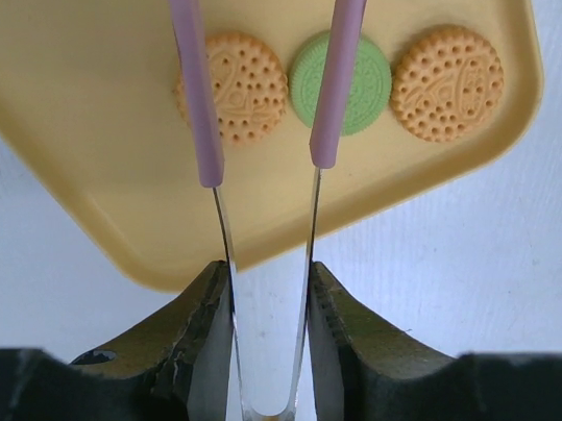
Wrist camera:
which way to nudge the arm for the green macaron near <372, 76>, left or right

Right for the green macaron near <372, 76>.

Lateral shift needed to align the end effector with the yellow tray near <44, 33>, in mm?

Best guess: 95 millimetres to the left.

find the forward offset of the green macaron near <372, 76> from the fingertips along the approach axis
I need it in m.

I'd say 0.09 metres.

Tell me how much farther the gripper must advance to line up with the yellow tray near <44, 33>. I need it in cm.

About 9 centimetres, forward only.

